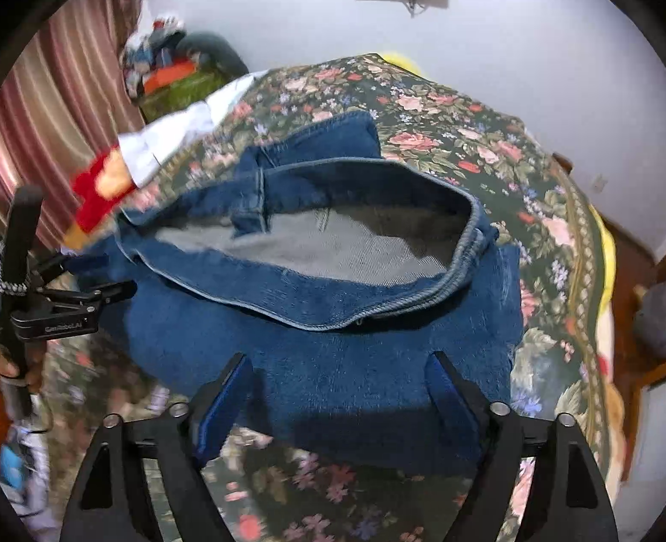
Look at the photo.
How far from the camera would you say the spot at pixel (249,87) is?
0.546 metres.

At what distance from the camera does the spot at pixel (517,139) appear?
0.333 metres.

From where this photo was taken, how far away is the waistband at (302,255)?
0.209 metres.

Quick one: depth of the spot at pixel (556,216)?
0.235 metres.

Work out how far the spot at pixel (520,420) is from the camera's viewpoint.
0.057 metres.

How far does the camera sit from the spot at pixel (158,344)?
0.162 metres.

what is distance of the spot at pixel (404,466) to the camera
0.101 metres.

